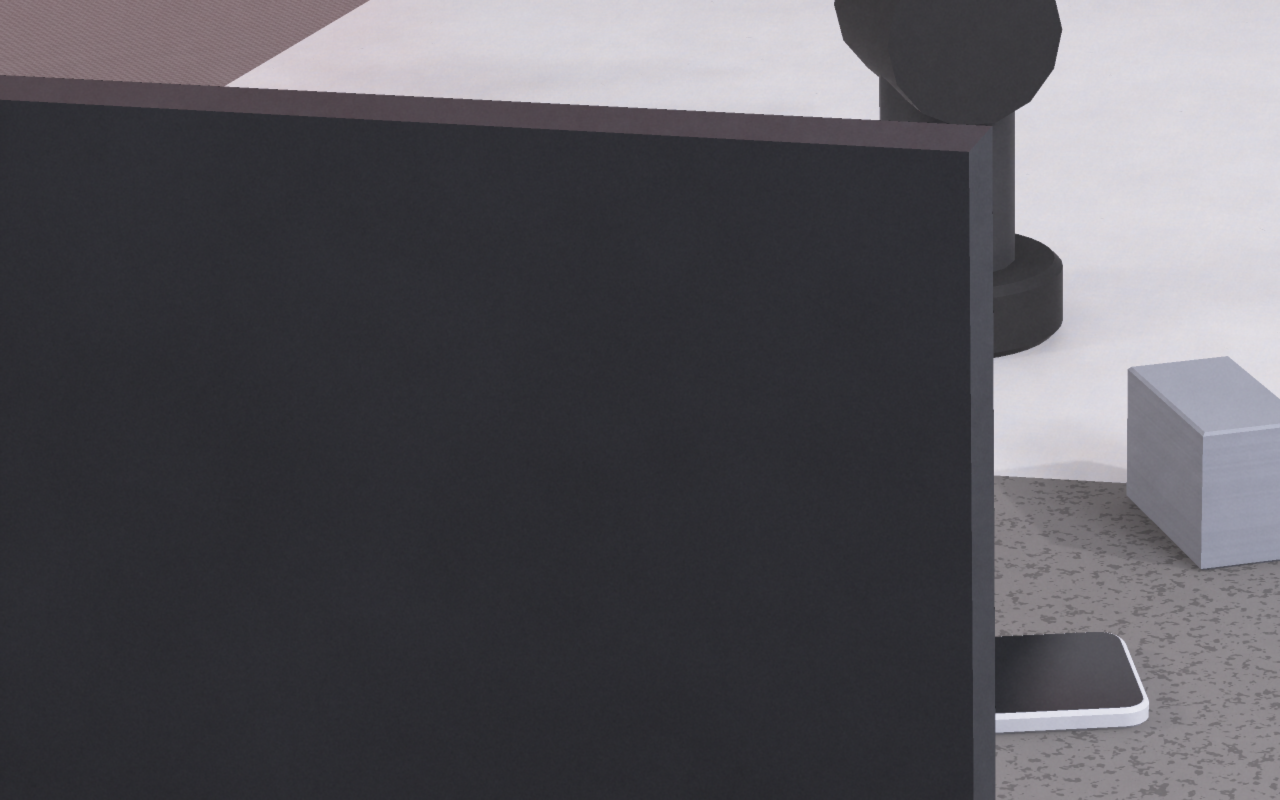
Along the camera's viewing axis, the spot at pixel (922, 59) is 1.7 m out.
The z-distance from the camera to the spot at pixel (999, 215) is 1.7 m.
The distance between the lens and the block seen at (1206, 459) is 1.4 m.
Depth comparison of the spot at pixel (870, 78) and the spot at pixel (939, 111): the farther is the spot at pixel (870, 78).
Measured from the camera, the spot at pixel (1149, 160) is 2.0 m away.
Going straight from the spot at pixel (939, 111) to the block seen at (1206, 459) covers 0.3 m.
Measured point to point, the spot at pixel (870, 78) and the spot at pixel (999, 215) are 0.5 m apart.
